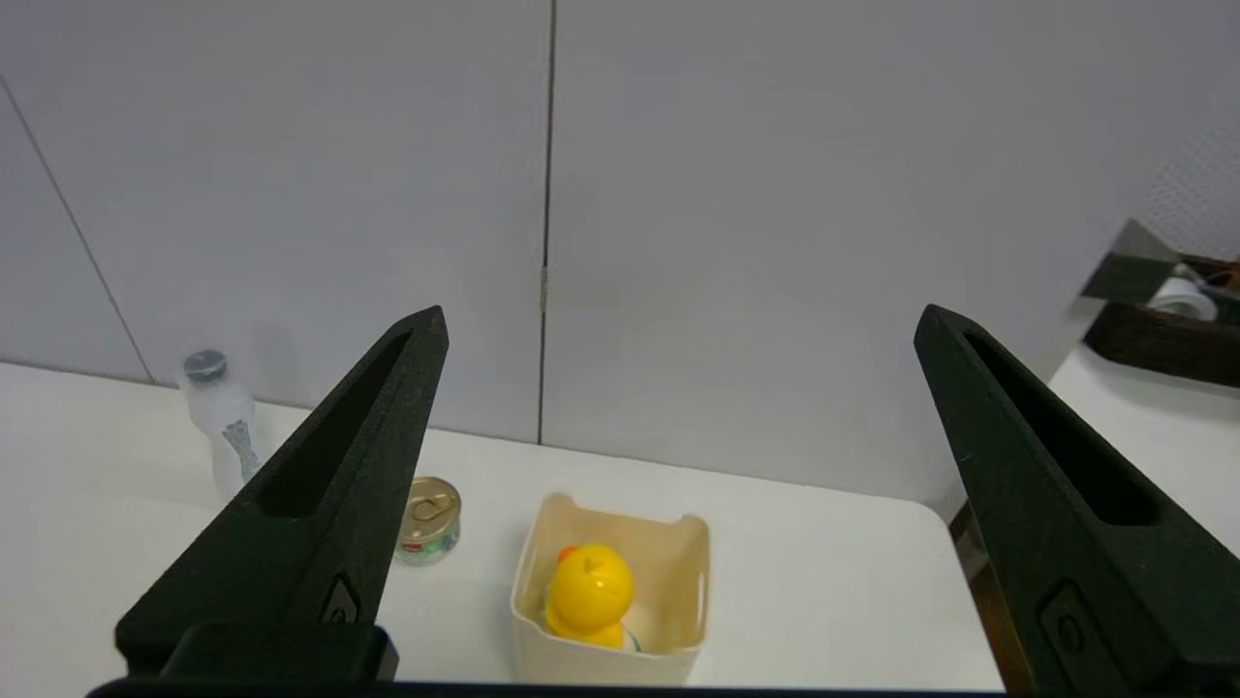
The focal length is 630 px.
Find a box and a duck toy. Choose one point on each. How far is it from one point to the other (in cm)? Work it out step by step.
Box: pixel (665, 549), depth ≈ 46.3 cm
Duck toy: pixel (592, 583), depth ≈ 40.2 cm
Difference in the image plane ≈ 5.0 cm
Depth difference = 46.3 - 40.2 = 6.1 cm
Total distance = sqrt(difference in the image plane^2 + depth difference^2) = sqrt(5.0^2 + 6.1^2) = 7.9 cm
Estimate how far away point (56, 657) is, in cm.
43.9
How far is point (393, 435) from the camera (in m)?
0.09
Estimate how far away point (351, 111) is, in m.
0.44
